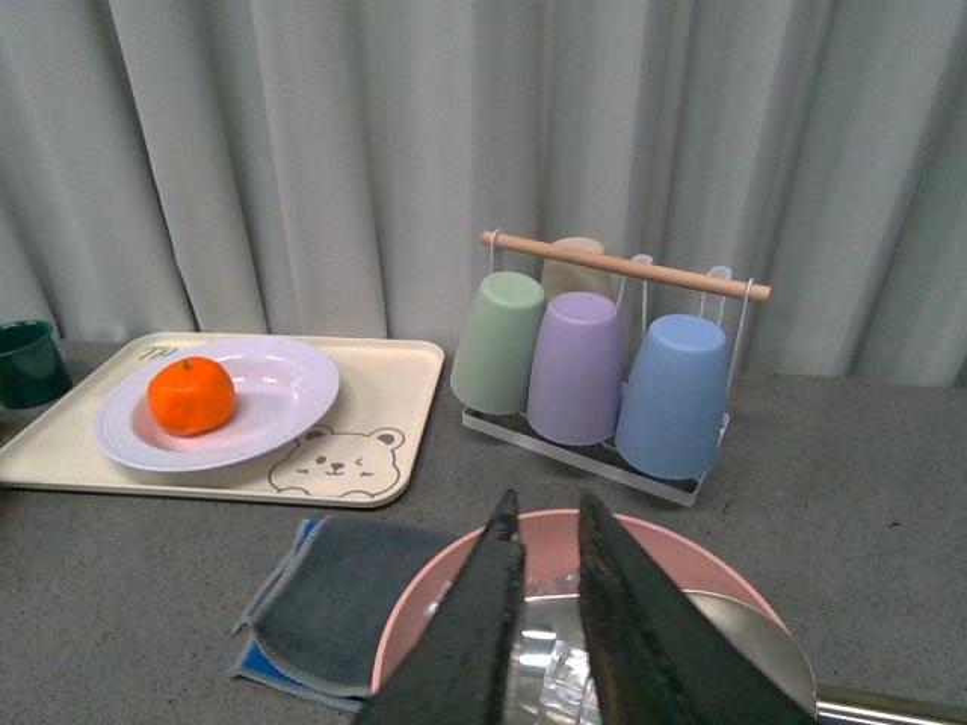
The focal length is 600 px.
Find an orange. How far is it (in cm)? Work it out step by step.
Position in the image: (191, 394)
Edge pixels: (177, 361), (205, 432)
Size in the image = √((205 - 177)² + (432 - 361)²) = 76 px
True size ≈ 7.4 cm
Distance = focal length × true size / size in the image = 600 × 7.4 / 76 = 58.4 cm
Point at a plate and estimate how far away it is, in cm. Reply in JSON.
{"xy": [280, 394], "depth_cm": 64.4}
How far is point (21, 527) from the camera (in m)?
0.488
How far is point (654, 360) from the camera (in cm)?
42.3
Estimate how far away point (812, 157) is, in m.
0.606
